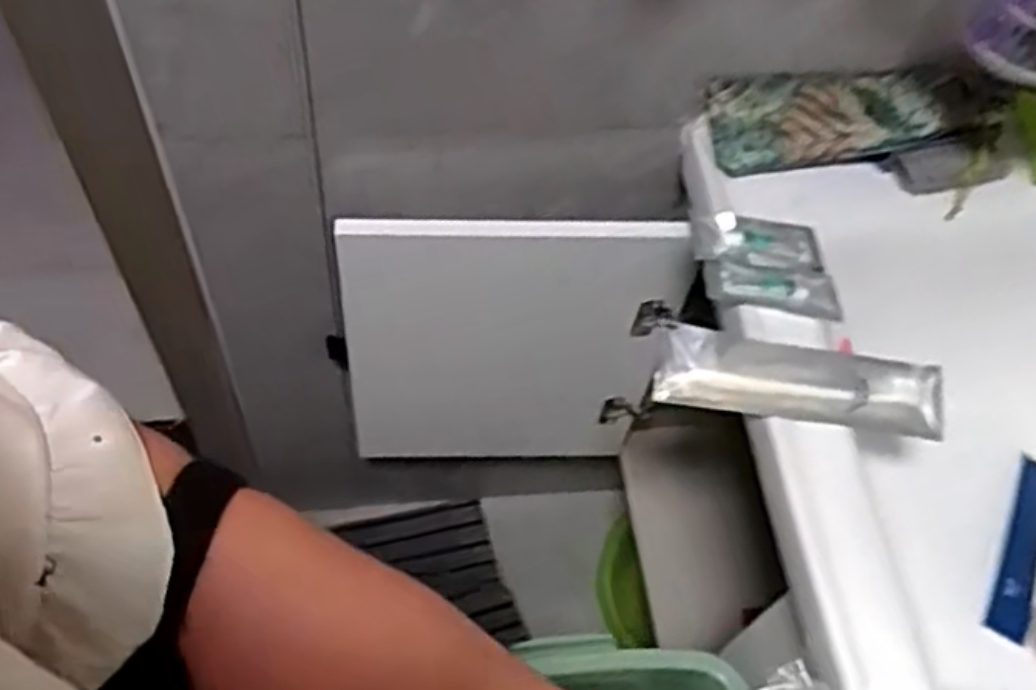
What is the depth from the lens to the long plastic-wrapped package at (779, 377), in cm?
64.4
